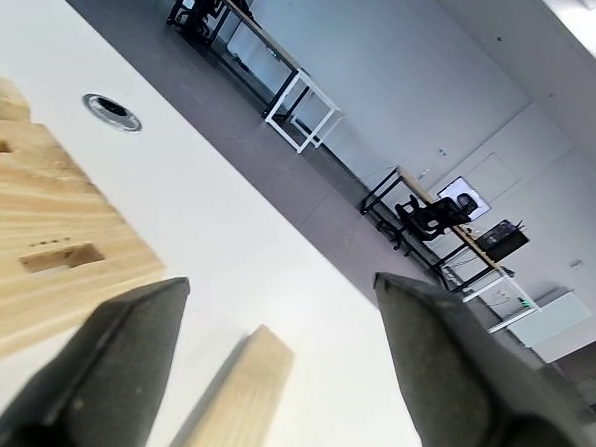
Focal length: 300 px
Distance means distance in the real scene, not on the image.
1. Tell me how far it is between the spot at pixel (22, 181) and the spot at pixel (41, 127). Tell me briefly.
6.5 cm or so.
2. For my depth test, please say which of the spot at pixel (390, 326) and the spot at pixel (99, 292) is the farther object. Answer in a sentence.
It would be the spot at pixel (99, 292).
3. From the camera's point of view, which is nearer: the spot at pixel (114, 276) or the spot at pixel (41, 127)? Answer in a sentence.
The spot at pixel (114, 276) is nearer the lens.
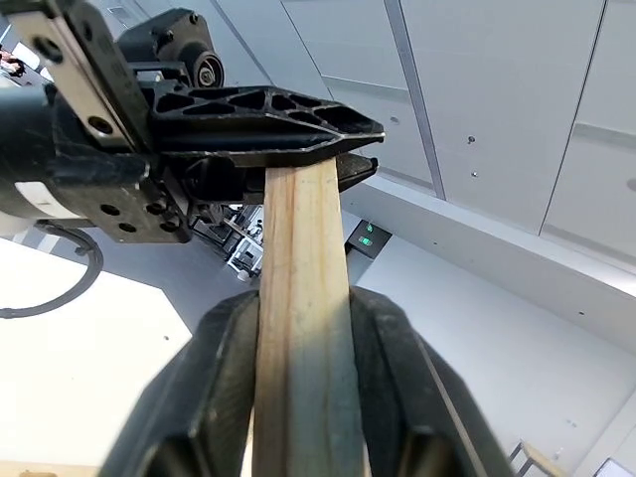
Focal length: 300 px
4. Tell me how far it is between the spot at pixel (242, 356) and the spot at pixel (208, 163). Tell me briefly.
9.2 cm or so.
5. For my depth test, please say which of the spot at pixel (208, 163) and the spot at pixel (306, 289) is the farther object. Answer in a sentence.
It would be the spot at pixel (208, 163).
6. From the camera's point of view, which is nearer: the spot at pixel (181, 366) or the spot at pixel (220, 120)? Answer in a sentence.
The spot at pixel (181, 366) is nearer the lens.
